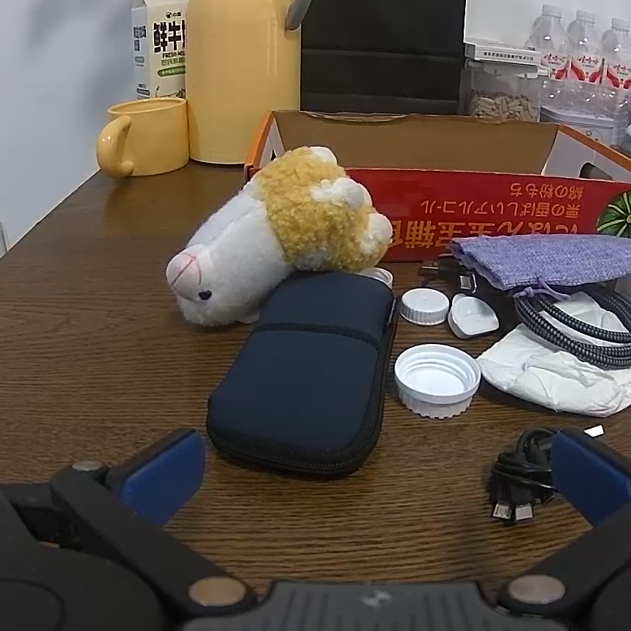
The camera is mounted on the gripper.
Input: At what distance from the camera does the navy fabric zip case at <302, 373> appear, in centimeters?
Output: Somewhere near 23.7 centimeters.
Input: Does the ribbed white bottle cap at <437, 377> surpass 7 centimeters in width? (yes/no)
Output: no
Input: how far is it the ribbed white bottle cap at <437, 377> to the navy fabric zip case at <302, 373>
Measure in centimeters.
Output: Best guess: 6.4 centimeters.
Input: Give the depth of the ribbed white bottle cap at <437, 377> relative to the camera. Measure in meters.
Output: I'd say 0.255 meters.
